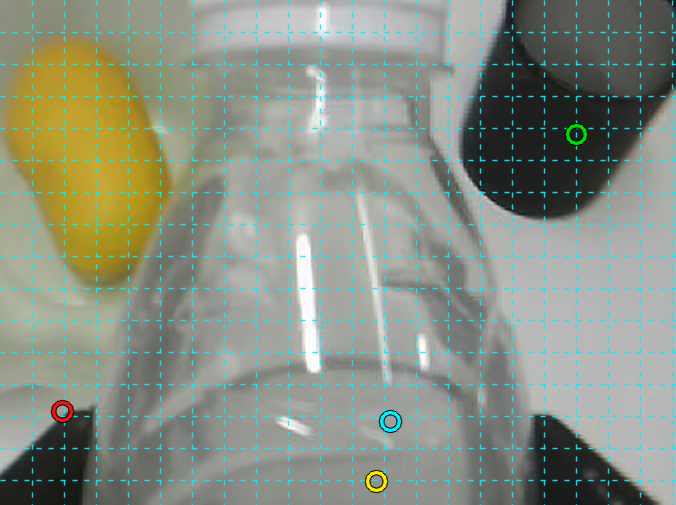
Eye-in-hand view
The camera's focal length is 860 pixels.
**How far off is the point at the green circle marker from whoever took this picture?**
0.373 m

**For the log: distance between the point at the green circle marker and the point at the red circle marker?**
0.252 m

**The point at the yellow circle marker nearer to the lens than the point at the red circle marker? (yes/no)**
yes

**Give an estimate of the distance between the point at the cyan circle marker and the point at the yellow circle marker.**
0.006 m

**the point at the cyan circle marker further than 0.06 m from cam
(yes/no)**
yes

